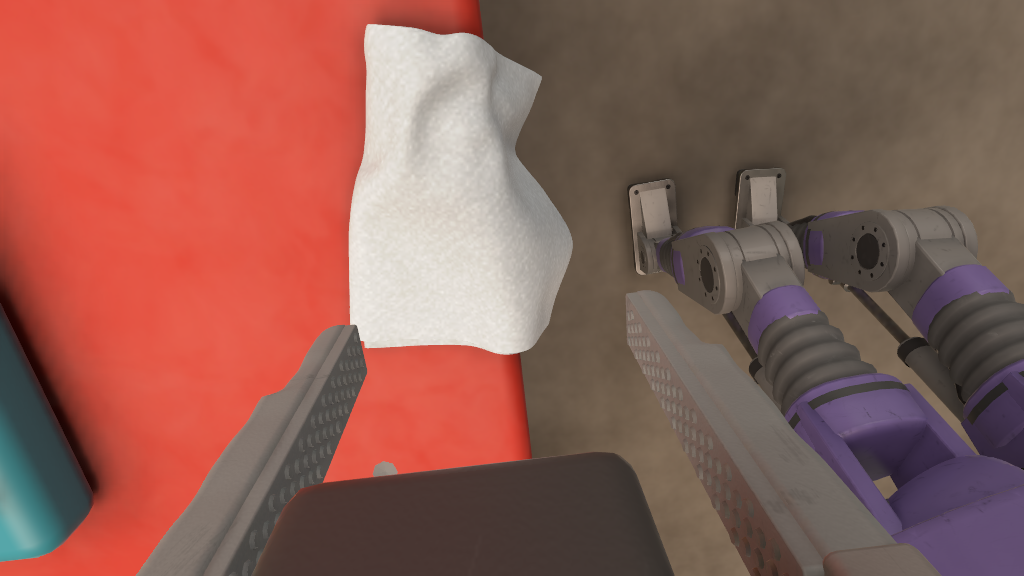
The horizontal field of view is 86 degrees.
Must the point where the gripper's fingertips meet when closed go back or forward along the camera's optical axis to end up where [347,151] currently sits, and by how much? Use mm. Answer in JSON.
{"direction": "forward", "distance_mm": 81}

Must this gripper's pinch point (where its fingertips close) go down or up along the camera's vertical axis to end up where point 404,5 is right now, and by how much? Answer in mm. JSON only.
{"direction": "up", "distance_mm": 131}

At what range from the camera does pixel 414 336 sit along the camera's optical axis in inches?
10.97

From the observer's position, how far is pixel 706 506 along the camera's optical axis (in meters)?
1.303

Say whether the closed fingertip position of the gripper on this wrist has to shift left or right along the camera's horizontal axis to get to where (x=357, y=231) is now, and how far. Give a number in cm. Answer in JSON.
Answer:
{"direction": "left", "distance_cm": 6.6}

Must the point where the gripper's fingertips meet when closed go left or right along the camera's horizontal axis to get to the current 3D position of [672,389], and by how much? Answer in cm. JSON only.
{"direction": "right", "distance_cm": 4.1}

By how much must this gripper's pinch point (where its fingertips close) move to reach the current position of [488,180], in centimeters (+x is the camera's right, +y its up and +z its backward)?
(-0.5, 6.0, -7.0)

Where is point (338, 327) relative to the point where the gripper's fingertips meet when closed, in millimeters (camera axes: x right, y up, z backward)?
(-46, 2, 7)

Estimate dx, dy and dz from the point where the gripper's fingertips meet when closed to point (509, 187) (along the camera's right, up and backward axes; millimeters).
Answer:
(4, 59, -79)

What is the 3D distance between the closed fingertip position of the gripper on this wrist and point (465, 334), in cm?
11.1

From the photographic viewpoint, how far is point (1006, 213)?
1.068m

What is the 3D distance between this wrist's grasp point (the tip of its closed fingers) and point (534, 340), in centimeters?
11.7

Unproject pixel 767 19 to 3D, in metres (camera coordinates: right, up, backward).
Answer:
(0.431, 0.453, -0.925)

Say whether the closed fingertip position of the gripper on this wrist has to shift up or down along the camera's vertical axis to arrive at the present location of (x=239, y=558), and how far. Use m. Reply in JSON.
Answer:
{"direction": "down", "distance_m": 0.029}

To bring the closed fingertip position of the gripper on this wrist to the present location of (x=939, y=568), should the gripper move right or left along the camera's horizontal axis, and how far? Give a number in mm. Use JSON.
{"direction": "right", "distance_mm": 221}

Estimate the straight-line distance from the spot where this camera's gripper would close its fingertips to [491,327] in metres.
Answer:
0.100

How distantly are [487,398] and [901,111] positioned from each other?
106.4cm

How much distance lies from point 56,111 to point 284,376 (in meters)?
0.154

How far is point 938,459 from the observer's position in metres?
0.435

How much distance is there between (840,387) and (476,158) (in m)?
0.398
